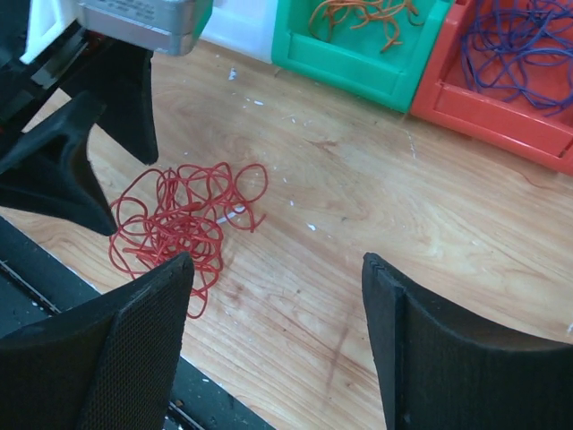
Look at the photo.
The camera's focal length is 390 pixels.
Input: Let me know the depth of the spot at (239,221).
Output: Approximately 31.8cm
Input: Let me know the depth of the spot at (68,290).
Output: Approximately 33.7cm
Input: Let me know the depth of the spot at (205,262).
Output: Approximately 31.1cm
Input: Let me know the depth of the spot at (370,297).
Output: Approximately 13.1cm
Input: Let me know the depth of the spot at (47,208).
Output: Approximately 22.3cm
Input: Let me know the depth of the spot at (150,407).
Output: Approximately 10.5cm
